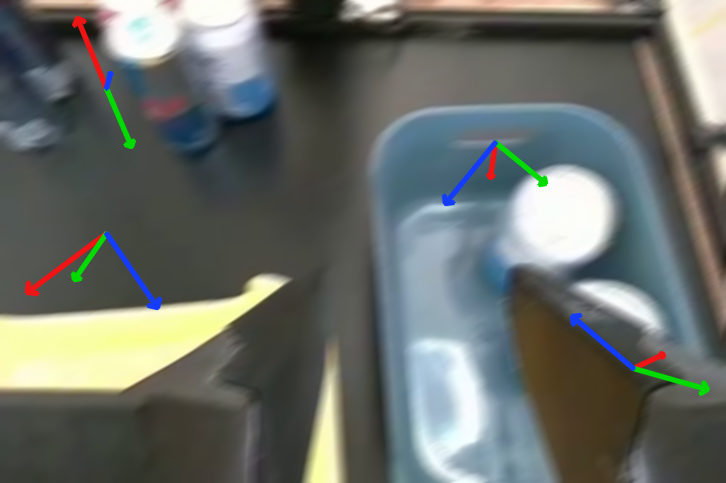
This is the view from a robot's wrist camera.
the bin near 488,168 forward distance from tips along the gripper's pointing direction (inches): 12.4
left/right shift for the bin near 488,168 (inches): right 3.5
